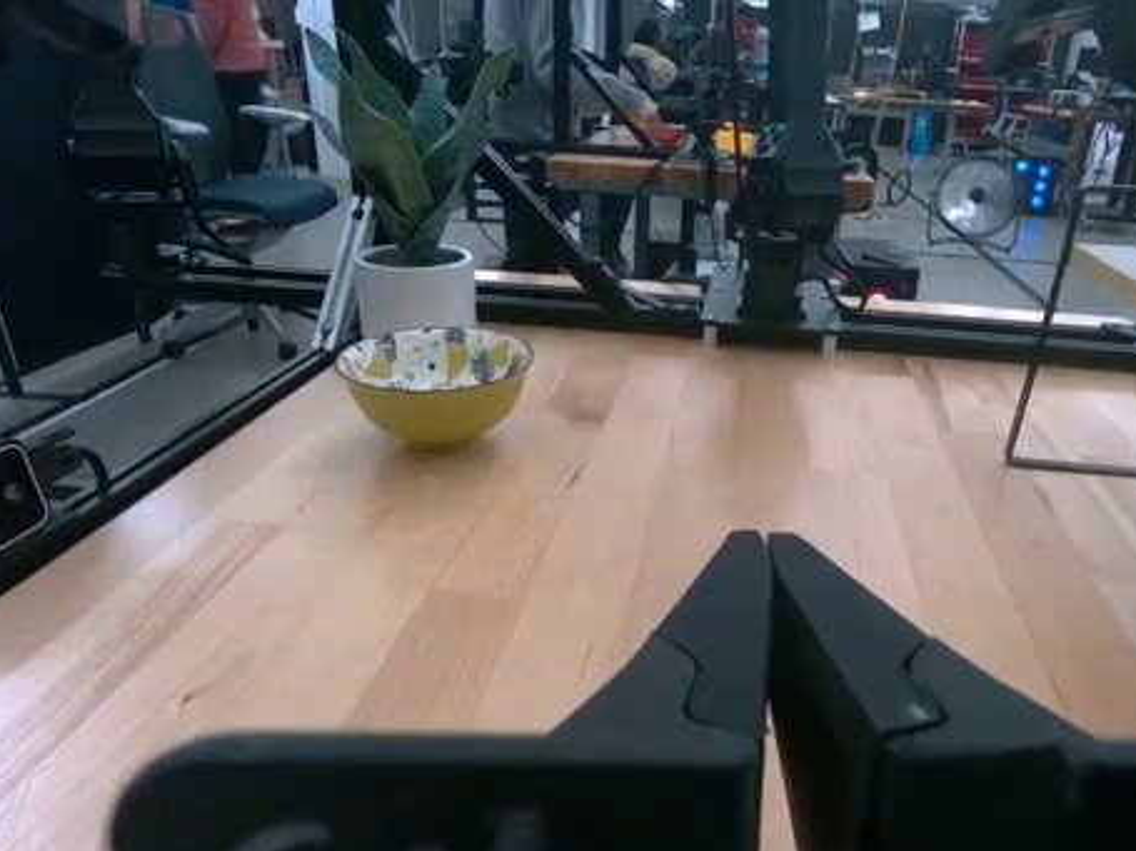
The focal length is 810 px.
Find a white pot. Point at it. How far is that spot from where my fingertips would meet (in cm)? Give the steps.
Where the fingertips would meet: pixel (766, 587), depth ≈ 10.9 cm
White pot: pixel (408, 295), depth ≈ 64.8 cm
Forward = object depth − fingertip depth = 64.8 − 10.9 = 53.9 cm
Right of the fingertips ≈ -23.5 cm
Down from the fingertips ≈ -14.3 cm
Total distance = √(forward² + right² + down²) = √(53.9² + (-23.5)² + (-14.3)²) = 60.5 cm
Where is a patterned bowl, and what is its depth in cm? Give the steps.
Position in the image: (435, 390)
Opposite edges: (350, 388), (520, 388)
Apparent size = 520 − 350 = 170 px
Real size ≈ 10.3 cm
Distance = focal length × real size / apparent size = 810 × 10.3 / 170 = 49.1 cm
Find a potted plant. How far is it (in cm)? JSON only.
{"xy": [413, 150], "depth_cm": 60.8}
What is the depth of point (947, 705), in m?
0.063
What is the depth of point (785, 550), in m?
0.098
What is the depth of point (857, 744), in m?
0.067
